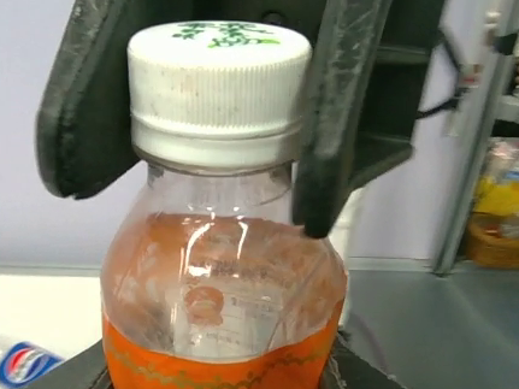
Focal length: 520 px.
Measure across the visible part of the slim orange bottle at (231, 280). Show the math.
Actual size ~ 4.5 cm
Endpoints: (101, 280), (346, 280)
Size in pixels = 346 - 101 = 245 px
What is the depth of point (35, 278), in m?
0.912
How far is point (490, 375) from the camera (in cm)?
75.8
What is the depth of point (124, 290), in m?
0.087
